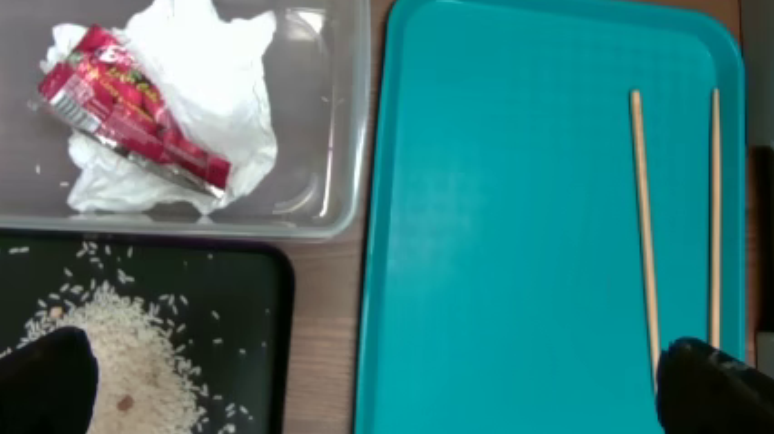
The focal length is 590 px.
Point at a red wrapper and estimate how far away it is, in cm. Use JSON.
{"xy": [97, 93], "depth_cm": 37.8}
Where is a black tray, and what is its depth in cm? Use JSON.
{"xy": [235, 276], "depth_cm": 42.3}
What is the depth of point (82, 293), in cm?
40.6
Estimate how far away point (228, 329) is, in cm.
41.8
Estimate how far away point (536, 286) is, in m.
0.46
